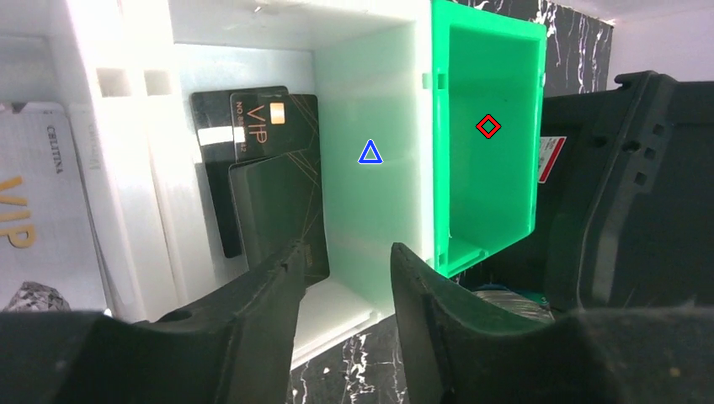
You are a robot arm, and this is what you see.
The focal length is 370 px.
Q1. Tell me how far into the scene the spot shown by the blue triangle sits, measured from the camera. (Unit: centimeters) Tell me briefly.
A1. Estimated at 19.2 centimeters.

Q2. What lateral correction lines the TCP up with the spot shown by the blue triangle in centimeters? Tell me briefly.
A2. Close to 1.3 centimeters to the right.

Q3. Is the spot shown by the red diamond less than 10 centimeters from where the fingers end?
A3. no

